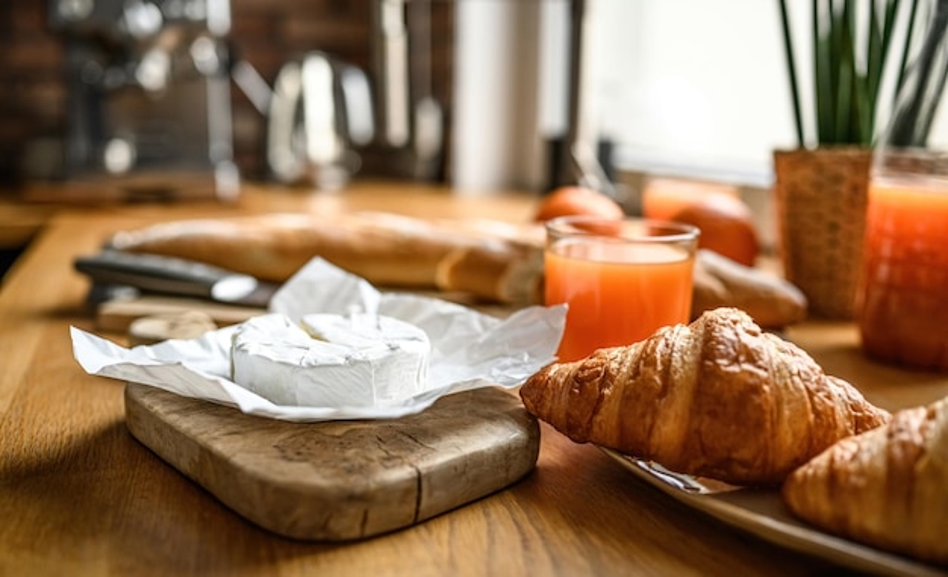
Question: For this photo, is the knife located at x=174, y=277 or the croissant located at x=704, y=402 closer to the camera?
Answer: croissant

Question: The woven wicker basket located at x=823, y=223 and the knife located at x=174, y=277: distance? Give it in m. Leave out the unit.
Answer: 0.423

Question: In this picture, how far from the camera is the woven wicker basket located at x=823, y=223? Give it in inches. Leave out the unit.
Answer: 37.7

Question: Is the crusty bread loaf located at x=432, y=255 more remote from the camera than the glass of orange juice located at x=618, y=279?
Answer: Yes

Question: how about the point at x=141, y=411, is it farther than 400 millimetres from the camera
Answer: Yes

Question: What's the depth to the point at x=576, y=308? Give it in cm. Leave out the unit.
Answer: 79.4

